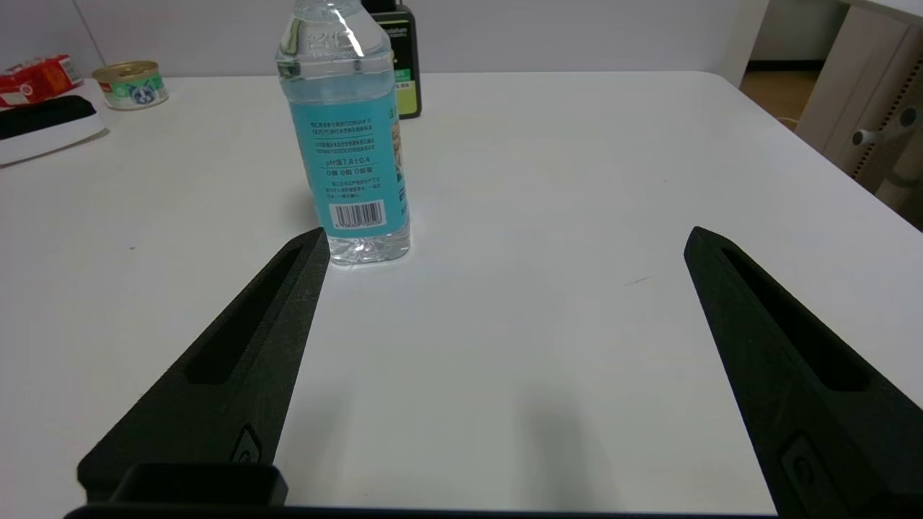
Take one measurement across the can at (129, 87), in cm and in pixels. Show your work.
Physical span: about 5.5 cm
Opposite edges: (123, 62), (136, 109)
Span in the image = sqrt((136 - 123)^2 + (109 - 62)^2) = 49 px
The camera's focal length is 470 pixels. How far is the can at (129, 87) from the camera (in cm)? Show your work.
Distance = focal length * physical span / span in the image = 470 * 5.5 / 49 = 52.8 cm
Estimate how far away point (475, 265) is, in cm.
32.3
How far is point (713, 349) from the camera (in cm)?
26.3
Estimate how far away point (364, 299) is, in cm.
29.8
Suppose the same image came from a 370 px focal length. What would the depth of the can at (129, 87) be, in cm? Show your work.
Distance = focal length * physical span / span in the image = 370 * 5.5 / 49 = 41.5 cm
